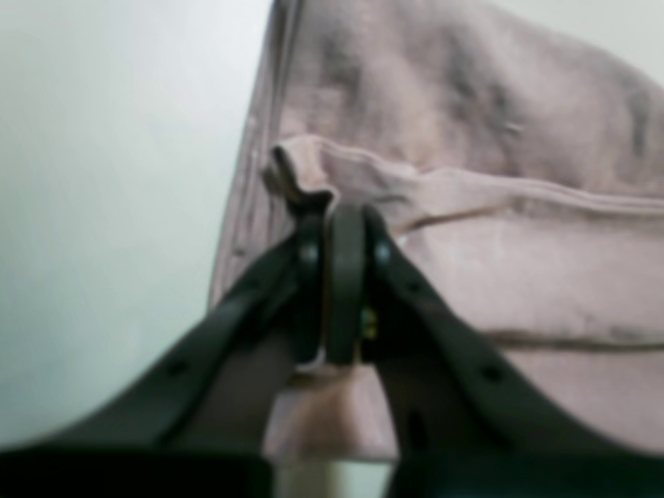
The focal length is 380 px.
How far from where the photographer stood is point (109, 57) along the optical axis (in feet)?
0.385

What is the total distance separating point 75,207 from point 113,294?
1.17 inches

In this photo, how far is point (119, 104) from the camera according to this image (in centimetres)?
11.9

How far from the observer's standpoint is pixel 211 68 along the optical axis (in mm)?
127

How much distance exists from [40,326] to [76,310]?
0.011m

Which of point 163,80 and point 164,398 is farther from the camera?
point 163,80

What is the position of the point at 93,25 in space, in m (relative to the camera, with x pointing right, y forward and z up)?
(-0.073, 0.115, 0.069)

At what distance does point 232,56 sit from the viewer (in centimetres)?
12.8

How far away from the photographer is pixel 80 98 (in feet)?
0.379

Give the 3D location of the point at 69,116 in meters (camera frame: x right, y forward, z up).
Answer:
(-0.080, 0.115, 0.041)

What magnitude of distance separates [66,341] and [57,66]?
0.278 ft

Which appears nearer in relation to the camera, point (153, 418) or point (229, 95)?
point (153, 418)

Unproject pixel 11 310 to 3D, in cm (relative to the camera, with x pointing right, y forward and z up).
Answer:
(-9.8, 11.4, -1.9)

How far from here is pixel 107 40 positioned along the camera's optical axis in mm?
117

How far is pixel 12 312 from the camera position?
11.4 centimetres

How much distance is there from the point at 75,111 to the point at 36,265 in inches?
1.91

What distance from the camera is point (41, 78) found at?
112 mm

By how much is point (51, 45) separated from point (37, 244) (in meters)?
0.060

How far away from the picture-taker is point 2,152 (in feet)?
0.362
